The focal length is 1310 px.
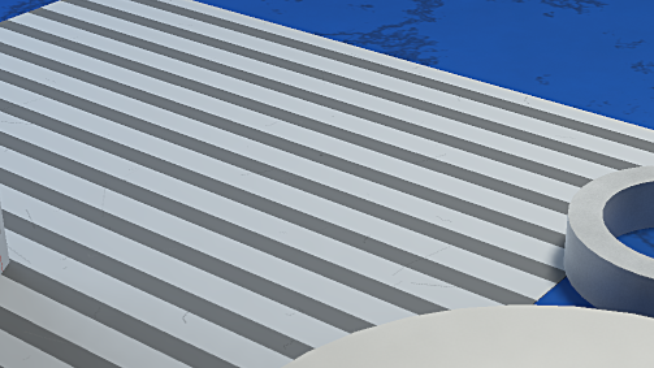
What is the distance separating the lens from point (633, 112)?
705 millimetres

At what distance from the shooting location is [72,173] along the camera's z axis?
0.648 m

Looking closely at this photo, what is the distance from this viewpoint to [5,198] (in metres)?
0.626

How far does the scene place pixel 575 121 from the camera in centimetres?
69.4

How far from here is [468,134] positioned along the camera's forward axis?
682mm

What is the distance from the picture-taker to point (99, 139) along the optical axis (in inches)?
26.84

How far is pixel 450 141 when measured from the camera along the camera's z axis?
0.675 meters

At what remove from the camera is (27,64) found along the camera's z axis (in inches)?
30.42
